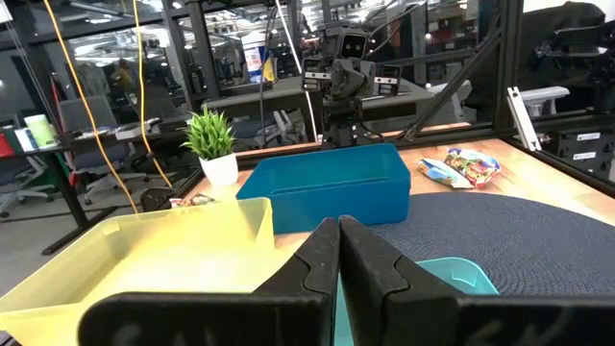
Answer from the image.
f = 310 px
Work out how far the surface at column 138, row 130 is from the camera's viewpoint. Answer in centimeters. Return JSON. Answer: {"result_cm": 201}
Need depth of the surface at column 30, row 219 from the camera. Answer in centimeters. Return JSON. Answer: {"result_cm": 326}
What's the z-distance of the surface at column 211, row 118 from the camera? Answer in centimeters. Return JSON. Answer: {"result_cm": 67}
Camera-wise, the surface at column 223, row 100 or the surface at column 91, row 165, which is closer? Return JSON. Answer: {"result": "surface at column 223, row 100"}
